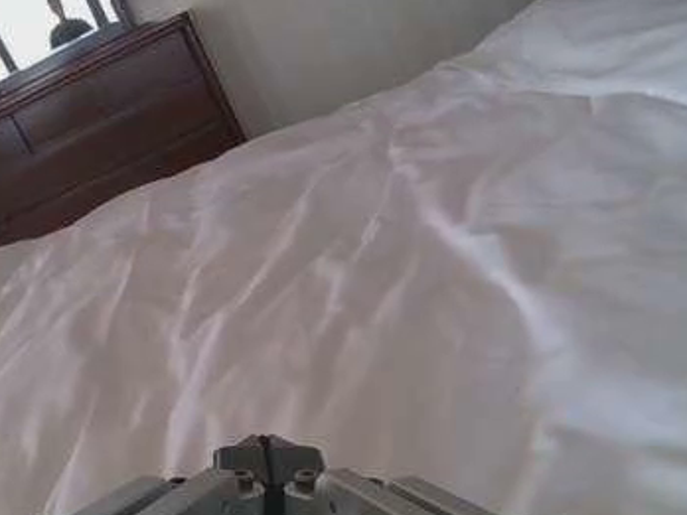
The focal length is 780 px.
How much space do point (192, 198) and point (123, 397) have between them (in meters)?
0.63

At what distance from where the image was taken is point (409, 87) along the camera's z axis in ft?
4.76

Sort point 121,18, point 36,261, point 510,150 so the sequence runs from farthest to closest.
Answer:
1. point 121,18
2. point 36,261
3. point 510,150

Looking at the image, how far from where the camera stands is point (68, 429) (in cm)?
64.7

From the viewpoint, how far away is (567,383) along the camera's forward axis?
477mm

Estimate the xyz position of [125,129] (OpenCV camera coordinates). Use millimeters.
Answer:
(-816, -482, 2838)

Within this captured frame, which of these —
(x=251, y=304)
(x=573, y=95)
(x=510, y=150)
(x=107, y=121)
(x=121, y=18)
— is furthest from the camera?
(x=121, y=18)

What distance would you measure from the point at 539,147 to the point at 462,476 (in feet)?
1.60

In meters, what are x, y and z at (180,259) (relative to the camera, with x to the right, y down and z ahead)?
(-0.211, 0.003, 0.986)

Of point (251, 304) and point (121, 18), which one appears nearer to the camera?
point (251, 304)

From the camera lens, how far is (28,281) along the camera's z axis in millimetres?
1190

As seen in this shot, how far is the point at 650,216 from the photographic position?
1.972 feet

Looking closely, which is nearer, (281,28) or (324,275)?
(324,275)

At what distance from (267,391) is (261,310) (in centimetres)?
16.3

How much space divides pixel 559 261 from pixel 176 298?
1.426 feet

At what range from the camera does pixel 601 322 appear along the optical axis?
1.657ft

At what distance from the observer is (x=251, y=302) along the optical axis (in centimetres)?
75.0

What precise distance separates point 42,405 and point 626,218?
1.740 ft

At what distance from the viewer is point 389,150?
1.10m

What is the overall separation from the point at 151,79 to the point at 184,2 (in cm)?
55.7

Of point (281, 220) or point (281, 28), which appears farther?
point (281, 28)

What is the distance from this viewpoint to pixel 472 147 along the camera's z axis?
3.128 feet

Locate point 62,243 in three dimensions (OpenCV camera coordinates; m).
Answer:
(-0.491, -0.025, 1.305)
